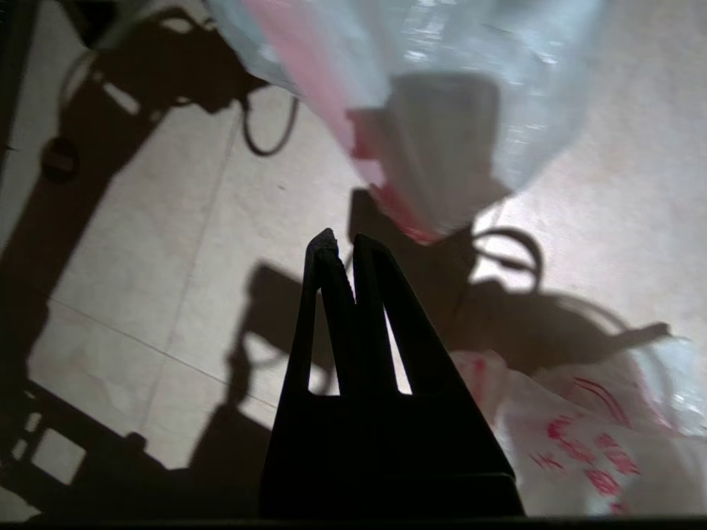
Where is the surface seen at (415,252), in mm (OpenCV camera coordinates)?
(64, -14, 512)

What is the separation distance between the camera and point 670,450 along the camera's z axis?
413 millimetres

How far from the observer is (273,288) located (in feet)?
1.776

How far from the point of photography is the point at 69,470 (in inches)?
25.13

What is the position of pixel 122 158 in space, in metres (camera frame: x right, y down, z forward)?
(-0.286, -0.132, 0.557)

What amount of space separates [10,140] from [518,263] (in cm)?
65.2

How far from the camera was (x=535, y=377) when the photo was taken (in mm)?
487

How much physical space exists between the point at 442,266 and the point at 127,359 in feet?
1.374

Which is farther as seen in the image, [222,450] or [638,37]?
[222,450]

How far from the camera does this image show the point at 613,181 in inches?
18.46

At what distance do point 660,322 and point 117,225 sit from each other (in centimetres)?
61.1

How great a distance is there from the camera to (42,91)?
56.9 cm

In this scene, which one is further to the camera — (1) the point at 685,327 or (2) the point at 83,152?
(2) the point at 83,152

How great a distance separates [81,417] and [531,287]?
604 millimetres

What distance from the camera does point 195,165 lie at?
1.769 feet

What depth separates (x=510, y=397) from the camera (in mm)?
404
